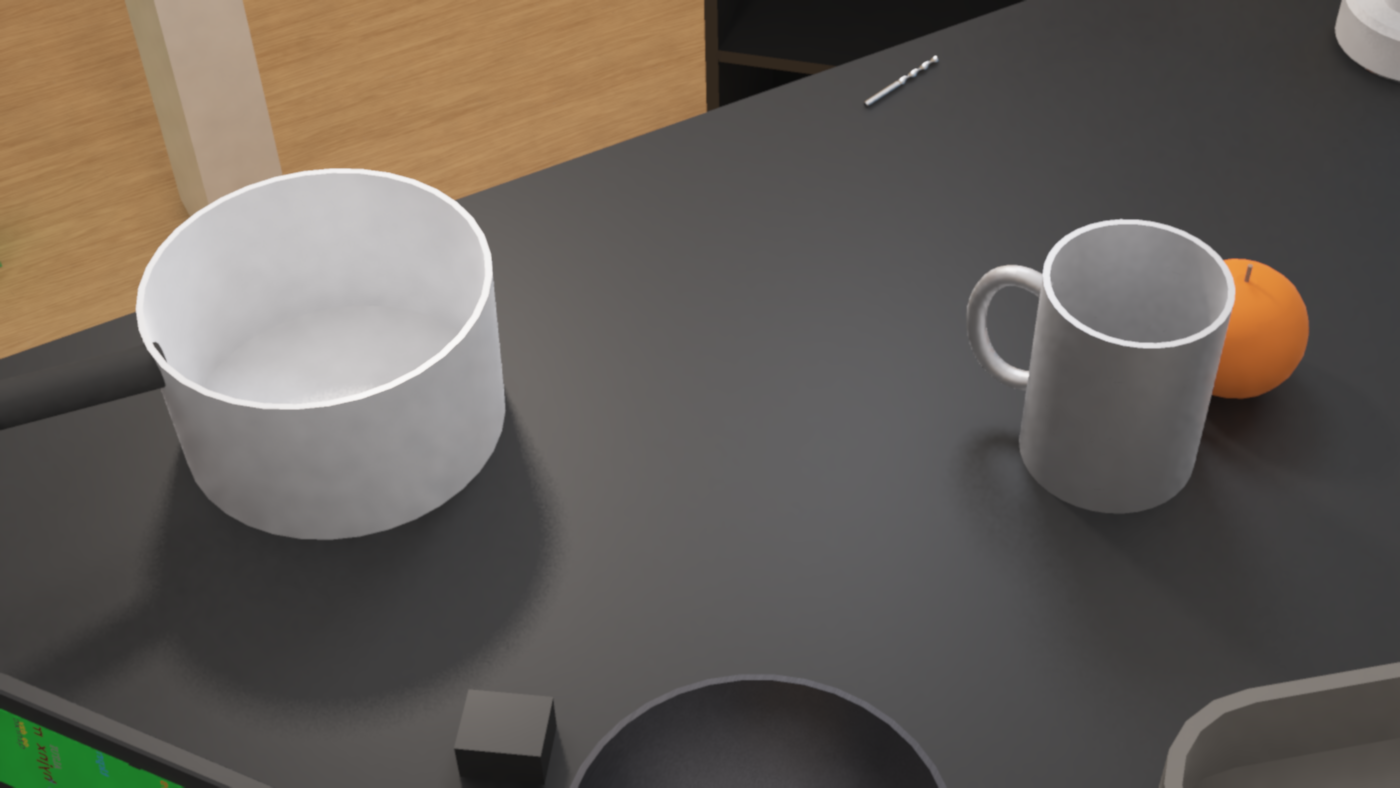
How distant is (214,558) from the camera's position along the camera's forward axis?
929 millimetres

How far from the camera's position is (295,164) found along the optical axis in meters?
2.633

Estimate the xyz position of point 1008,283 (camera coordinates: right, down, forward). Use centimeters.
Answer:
(14.8, -5.3, 91.8)

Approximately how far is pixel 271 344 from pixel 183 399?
13.8cm

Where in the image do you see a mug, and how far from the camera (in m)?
(1109, 390), 0.879 m

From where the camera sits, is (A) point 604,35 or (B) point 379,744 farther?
(A) point 604,35

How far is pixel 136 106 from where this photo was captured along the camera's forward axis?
2.732m

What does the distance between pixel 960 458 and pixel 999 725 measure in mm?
160

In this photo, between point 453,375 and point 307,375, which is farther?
point 307,375

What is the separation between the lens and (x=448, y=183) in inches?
102.29

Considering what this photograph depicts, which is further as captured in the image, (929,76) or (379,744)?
(929,76)

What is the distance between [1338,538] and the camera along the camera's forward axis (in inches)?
36.34

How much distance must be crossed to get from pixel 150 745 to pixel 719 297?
1.616 ft

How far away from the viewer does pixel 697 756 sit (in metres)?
0.821

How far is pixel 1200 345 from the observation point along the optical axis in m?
0.863

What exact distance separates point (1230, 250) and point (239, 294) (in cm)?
54.0

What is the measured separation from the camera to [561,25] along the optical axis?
9.339ft

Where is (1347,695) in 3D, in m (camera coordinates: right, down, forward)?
(0.272, 0.127, 0.807)
